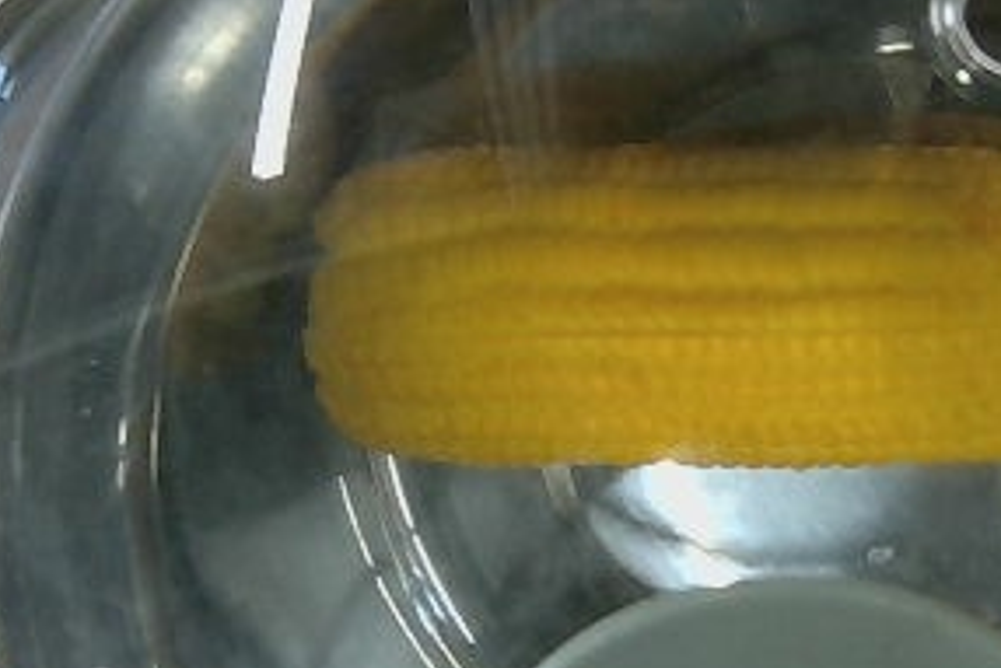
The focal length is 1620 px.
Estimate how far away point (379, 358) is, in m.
0.236
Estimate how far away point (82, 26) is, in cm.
19.6
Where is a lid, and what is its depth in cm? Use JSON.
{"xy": [995, 120], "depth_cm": 22.6}
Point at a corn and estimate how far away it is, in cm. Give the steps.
Pixel: (785, 309)
Edges: (927, 148), (927, 459)
Span in pixels = 459 - 148 = 311 px
Real span ≈ 4.4 cm
Distance from the camera = focal length * real span / span in pixels = 1620 * 4.4 / 311 = 22.9 cm
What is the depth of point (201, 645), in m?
0.245
